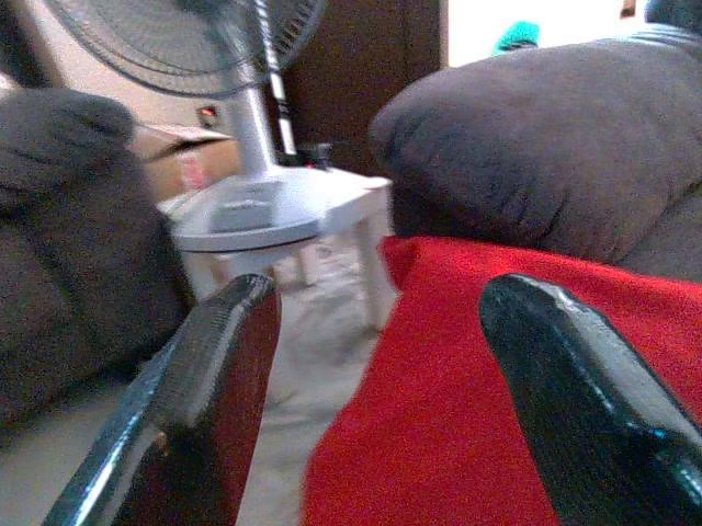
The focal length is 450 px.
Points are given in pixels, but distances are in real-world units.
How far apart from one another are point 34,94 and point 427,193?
774 millimetres

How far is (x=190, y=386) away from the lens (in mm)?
61

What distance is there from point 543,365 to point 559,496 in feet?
0.069

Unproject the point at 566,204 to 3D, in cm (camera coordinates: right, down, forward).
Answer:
(17.5, -4.7, 35.4)

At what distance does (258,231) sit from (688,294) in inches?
20.56

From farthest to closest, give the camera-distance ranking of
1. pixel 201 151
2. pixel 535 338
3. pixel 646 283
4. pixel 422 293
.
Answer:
pixel 201 151, pixel 422 293, pixel 646 283, pixel 535 338

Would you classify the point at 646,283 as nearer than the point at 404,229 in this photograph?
Yes

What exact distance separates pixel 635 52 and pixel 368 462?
1.915 ft

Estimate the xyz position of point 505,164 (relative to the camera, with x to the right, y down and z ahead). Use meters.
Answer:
(0.130, -0.082, 0.368)

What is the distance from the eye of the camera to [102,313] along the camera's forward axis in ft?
2.769

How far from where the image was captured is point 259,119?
741 mm

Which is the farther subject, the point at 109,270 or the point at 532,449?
the point at 109,270

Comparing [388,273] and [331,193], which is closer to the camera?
[388,273]

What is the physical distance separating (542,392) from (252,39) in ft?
1.942

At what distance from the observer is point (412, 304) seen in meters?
0.395

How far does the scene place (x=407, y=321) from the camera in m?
0.395

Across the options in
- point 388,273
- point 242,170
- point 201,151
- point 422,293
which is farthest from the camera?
point 201,151

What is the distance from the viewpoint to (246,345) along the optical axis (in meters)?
0.076

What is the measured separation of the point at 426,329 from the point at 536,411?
11.96 inches

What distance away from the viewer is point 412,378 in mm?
374

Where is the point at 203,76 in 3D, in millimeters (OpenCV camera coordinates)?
(-192, -244, 574)

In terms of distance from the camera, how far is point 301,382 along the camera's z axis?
0.875m

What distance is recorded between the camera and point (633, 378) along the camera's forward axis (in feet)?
0.200
